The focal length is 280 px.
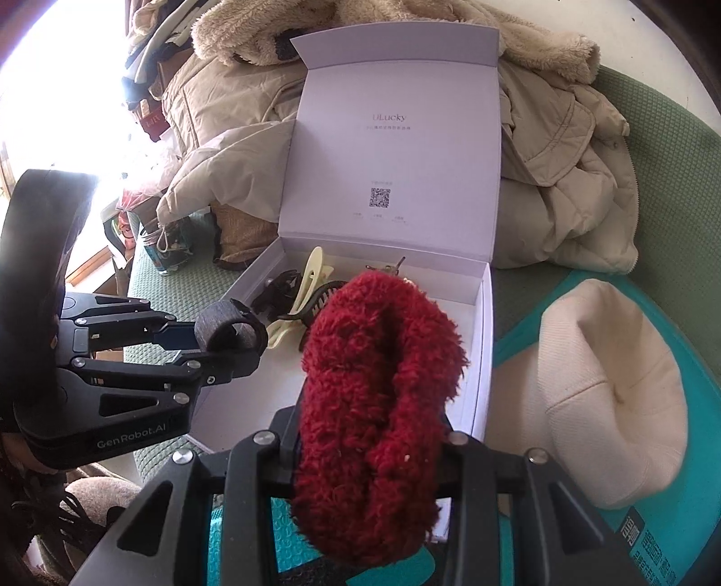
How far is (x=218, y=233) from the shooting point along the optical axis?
1.268 feet

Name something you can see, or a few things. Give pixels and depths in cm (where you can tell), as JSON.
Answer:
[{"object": "red fluffy scrunchie", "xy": [379, 397], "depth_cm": 8.2}, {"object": "cream hat", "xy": [618, 397]}, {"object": "open white box", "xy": [485, 343], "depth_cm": 18.2}, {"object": "teal mat", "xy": [697, 391]}, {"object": "beige padded coat", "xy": [568, 180], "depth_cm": 24.8}, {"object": "dark wide hair band", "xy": [225, 334]}]

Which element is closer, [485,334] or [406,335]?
[406,335]

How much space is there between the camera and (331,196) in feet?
0.87

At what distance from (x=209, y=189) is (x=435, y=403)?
11.90 inches

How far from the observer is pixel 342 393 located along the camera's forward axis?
8.2 cm

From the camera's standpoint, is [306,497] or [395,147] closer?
[306,497]

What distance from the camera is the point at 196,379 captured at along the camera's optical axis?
115mm

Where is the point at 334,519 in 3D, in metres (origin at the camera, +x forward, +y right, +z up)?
(0.062, -0.007, -0.059)

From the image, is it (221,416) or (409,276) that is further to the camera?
(409,276)

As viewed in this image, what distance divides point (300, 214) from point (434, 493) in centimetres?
28.0

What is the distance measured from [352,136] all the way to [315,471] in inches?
11.39

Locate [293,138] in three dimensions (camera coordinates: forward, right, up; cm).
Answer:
(26.8, -7.5, 19.9)

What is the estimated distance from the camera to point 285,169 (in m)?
0.28

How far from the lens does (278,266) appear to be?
301mm

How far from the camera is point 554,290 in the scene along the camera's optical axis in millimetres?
276

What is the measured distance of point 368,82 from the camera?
0.23m
